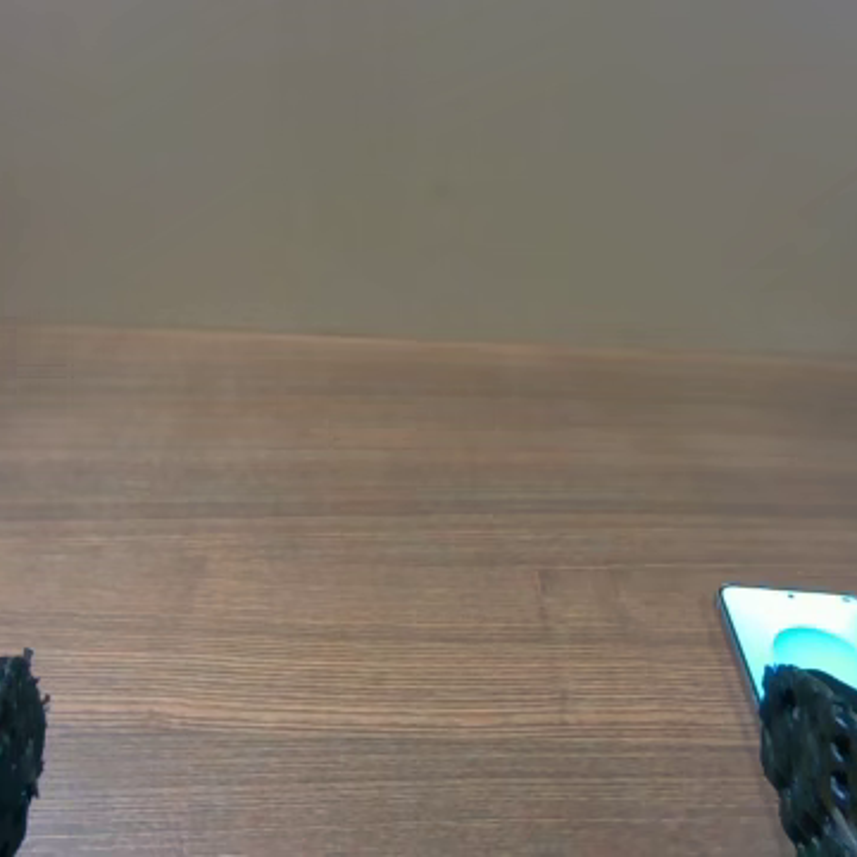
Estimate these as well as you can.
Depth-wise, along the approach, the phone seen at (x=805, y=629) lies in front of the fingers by 0.204 meters.
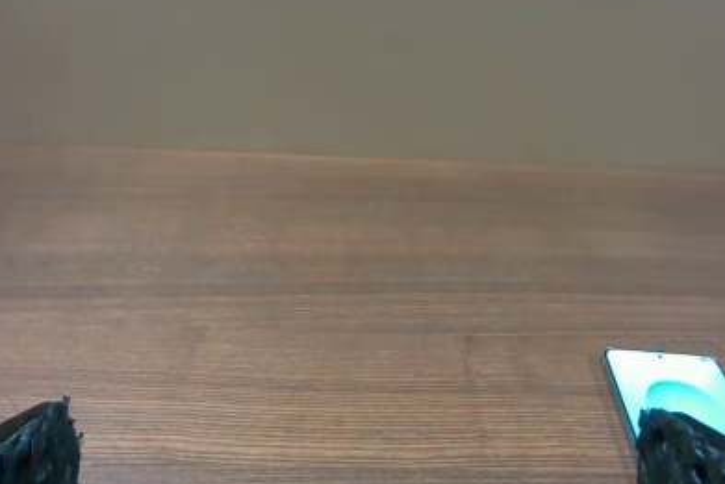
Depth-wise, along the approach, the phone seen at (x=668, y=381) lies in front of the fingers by 0.204 meters.
